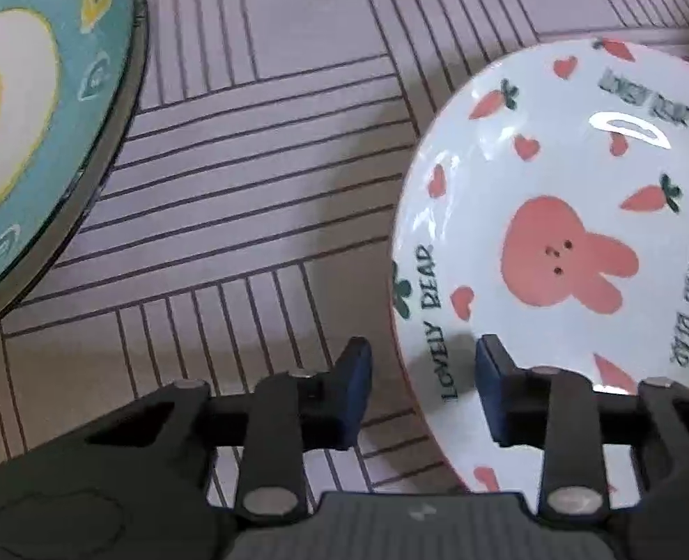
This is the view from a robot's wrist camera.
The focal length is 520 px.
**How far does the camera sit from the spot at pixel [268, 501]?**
6.6 cm.

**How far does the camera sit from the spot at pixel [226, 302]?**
18.1 cm.

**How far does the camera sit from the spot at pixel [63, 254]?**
17.9 cm.

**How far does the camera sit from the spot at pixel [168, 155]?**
18.9 cm.

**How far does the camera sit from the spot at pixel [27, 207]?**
15.4 cm.

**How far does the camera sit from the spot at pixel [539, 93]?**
17.8 cm.

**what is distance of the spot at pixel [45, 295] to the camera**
17.6 cm.

